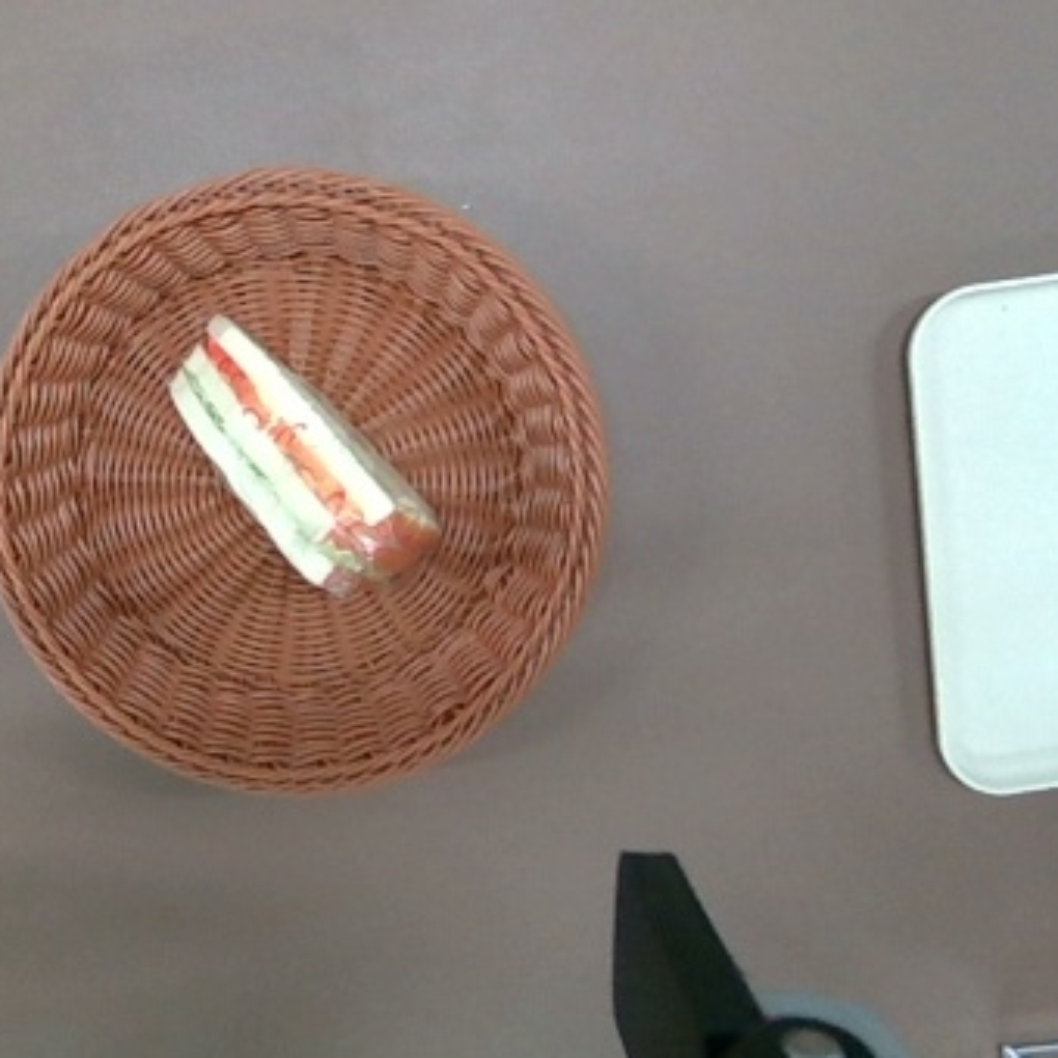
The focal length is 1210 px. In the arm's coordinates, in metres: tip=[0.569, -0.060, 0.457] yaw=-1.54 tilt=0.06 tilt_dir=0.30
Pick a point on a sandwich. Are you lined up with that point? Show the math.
Sandwich: at (300, 458)
Going straight down, the gripper lands at: (339, 528)
Offset right in the picture ≈ -0.016 m
Offset up in the picture ≈ 0.026 m
Picture right, in the arm's axes = (cos(yaw), sin(yaw)) = (cos(-1.54), sin(-1.54)) = (0.031, -1.000)
Picture up, in the arm's axes = (-sin(yaw), cos(yaw)) = (1.000, 0.031)
Move = offset right × picture right + offset up × picture up = -0.016 × (0.031, -1.000) + 0.026 × (1.000, 0.031) = (0.026, 0.017) m
Goal = tip + move = (0.569, -0.060) + (0.026, 0.017) = (0.595, -0.043) m
Length of the move = √(0.026² + 0.017²) = 0.031 m
Lined up (within 0.02 m)? 0.031 ≥ 0.02, so no
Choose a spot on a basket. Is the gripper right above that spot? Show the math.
Basket: at (73, 623)
Going straight down, the gripper lands at: (339, 528)
Offset right in the picture ≈ -0.132 m
Offset up in the picture ≈ -0.060 m
Picture right, in the arm's axes = (cos(yaw), sin(yaw)) = (cos(-1.54), sin(-1.54)) = (0.031, -1.000)
Picture up, in the arm's axes = (-sin(yaw), cos(yaw)) = (1.000, 0.031)
Move = offset right × picture right + offset up × picture up = -0.132 × (0.031, -1.000) + (-0.060) × (1.000, 0.031) = (-0.064, 0.130) m
Goal = tip + move = (0.569, -0.060) + (-0.064, 0.130) = (0.505, 0.070) m
Length of the move = √((-0.064)² + 0.130²) = 0.145 m
Lined up (within 0.02 m)? 0.145 ≥ 0.02, so no
